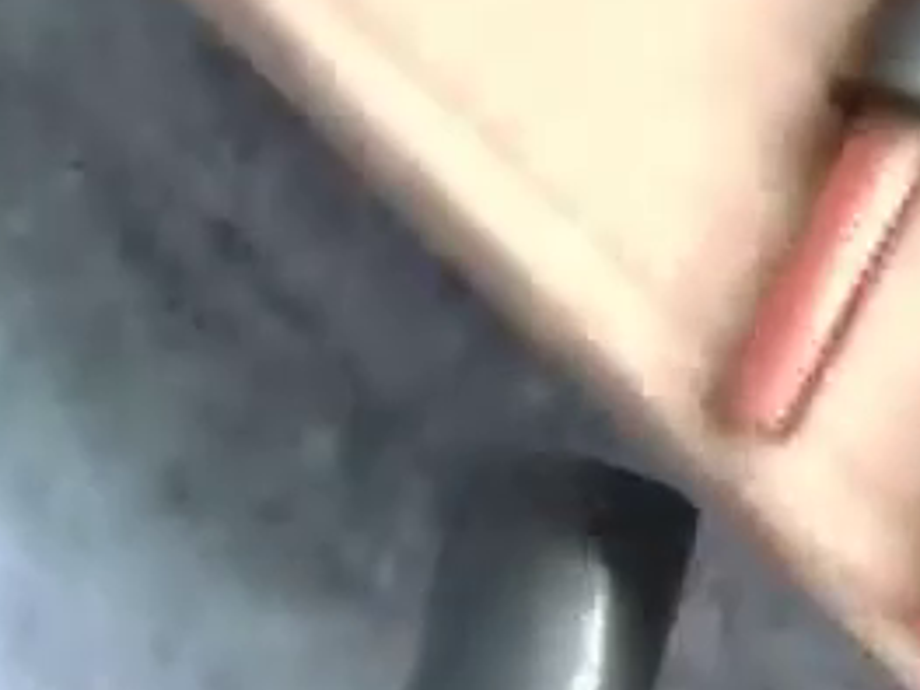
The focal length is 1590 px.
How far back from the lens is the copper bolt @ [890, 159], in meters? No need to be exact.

I'd estimate 0.14 m.

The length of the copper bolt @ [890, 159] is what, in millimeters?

It's about 32 mm long.

